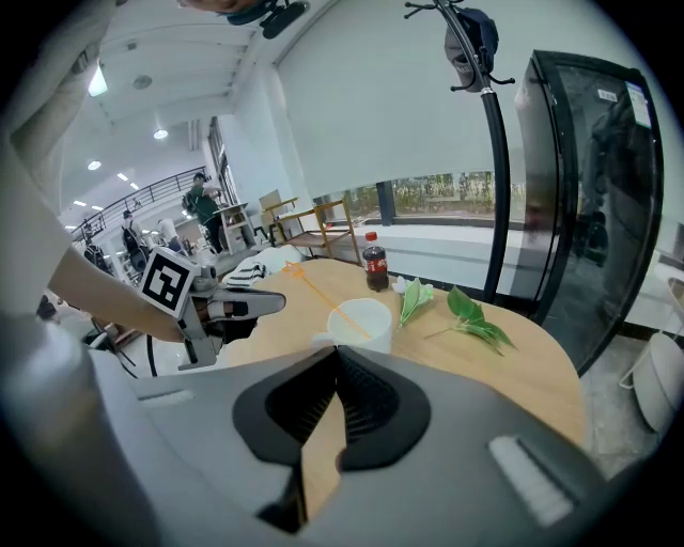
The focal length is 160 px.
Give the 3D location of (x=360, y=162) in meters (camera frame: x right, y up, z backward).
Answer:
(0.168, 0.829, -1.159)

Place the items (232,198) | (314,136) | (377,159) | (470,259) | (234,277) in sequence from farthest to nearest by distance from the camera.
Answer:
(232,198) → (314,136) → (234,277) → (377,159) → (470,259)

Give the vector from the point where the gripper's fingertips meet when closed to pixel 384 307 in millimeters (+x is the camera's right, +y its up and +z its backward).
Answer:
(78, -12, -144)

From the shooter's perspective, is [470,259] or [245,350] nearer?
[245,350]

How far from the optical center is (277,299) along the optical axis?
0.221m

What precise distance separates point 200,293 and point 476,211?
135.5 centimetres

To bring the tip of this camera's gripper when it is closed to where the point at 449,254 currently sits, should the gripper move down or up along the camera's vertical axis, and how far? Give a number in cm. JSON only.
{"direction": "up", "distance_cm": 12.0}

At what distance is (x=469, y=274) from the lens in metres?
0.782

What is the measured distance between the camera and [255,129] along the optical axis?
1546mm

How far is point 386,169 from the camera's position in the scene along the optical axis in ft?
3.456

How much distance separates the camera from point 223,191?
16.009 feet

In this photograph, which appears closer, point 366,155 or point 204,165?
point 366,155

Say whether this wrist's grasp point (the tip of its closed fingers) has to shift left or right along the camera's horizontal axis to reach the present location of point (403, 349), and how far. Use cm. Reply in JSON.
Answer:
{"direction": "right", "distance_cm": 12.1}

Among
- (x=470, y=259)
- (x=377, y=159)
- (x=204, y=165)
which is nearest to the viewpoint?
(x=470, y=259)

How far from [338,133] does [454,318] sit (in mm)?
1519

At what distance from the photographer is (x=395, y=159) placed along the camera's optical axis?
0.970 metres

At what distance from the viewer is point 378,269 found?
0.394 m

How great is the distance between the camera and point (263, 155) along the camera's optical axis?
169.2cm

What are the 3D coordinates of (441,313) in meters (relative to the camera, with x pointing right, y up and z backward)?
(0.216, -0.100, -0.301)

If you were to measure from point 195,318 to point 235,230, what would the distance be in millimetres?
2962

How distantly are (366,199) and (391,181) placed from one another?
32.0 centimetres

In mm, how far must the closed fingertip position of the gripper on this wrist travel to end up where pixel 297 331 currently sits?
309

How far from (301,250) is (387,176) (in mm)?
1091

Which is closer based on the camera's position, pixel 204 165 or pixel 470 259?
pixel 470 259

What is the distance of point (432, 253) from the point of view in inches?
35.57

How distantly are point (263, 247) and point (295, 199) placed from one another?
0.581 meters

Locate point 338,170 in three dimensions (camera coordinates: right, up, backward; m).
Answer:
(-0.013, 0.871, -1.338)
